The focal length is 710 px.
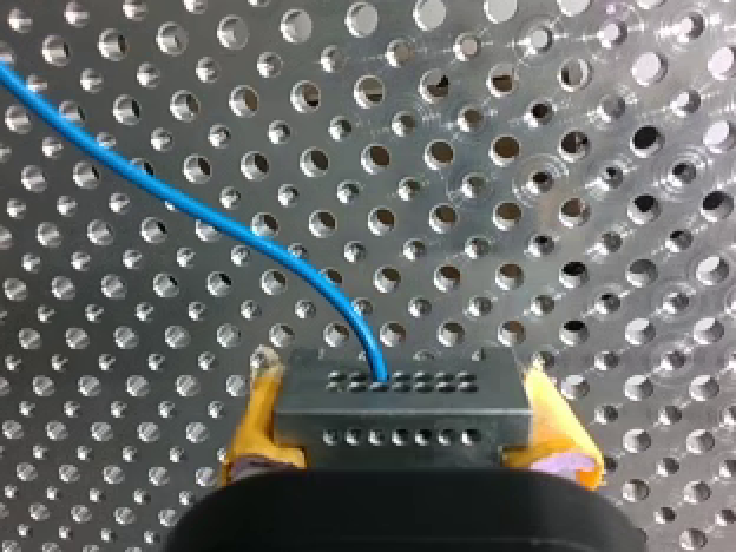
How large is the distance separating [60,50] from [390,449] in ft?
0.627

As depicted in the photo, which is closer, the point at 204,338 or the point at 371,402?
the point at 371,402

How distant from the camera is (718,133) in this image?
0.202 metres

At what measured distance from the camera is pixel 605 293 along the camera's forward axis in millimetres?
224

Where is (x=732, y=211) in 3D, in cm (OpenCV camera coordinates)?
(10.8, -1.9, 20.8)

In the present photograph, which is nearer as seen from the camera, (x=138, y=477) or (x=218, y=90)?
(x=218, y=90)

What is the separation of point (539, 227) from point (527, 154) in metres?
0.023

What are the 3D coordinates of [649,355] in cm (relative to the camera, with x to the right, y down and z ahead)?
(9.2, 2.6, 22.8)

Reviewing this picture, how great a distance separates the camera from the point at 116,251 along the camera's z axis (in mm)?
254

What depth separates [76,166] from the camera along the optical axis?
0.808 ft

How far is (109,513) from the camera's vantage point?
0.297m

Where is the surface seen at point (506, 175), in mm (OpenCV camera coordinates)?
(42, -31, 218)

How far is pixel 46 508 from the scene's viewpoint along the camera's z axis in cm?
30.7

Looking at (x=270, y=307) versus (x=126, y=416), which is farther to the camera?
(x=126, y=416)

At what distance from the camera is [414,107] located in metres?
0.217

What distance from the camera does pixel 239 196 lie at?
0.242 metres

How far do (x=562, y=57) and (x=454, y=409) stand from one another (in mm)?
133

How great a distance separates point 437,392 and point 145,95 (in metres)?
0.164

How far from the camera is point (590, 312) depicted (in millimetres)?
227

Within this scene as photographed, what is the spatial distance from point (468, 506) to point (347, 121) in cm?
16.5

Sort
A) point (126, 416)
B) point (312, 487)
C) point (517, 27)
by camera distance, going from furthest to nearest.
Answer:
point (126, 416), point (517, 27), point (312, 487)

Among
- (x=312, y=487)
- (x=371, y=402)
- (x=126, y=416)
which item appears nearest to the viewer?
(x=312, y=487)

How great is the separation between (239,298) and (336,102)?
0.252ft
